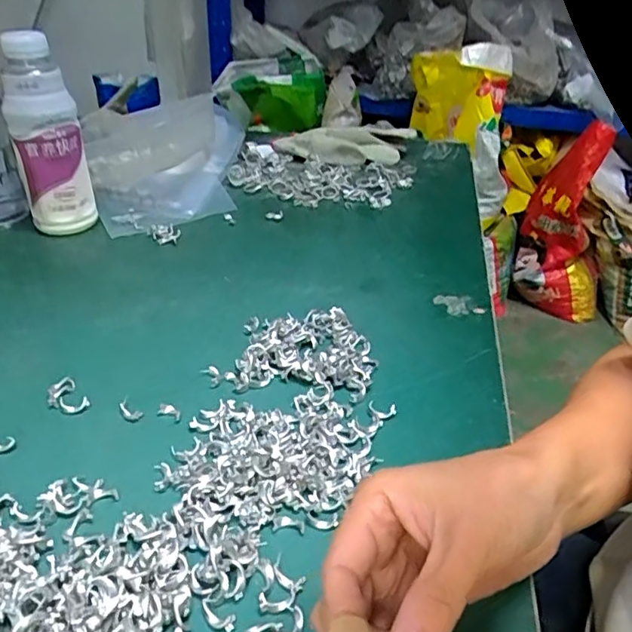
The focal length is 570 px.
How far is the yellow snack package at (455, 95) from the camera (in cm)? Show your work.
Opposite edges: (472, 44), (472, 148)
Physical span: about 29.4 cm
Span in pixels = 148 - 44 = 104 px
Distance = focal length * physical span / span in pixels = 570 * 29.4 / 104 = 161.1 cm
